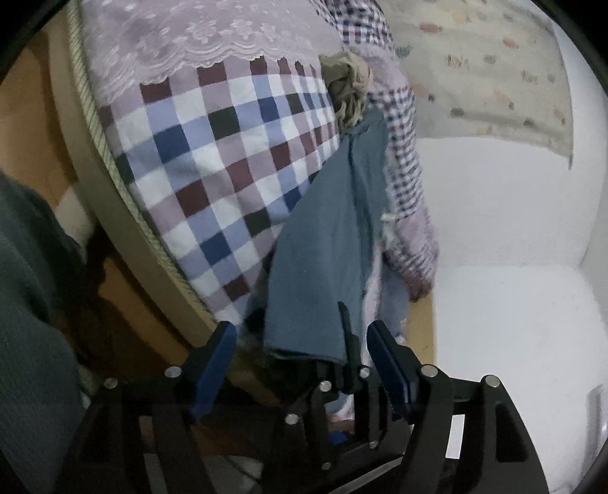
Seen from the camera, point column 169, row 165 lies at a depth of 13.4 cm.
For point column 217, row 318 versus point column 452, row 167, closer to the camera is point column 217, row 318.
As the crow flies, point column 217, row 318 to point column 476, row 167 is 175.5 cm.
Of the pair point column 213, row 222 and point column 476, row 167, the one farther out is point column 476, row 167.
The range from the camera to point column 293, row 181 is 22.7 cm.
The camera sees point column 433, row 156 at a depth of 124.8 cm.
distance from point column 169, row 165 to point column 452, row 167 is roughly 168.4 cm
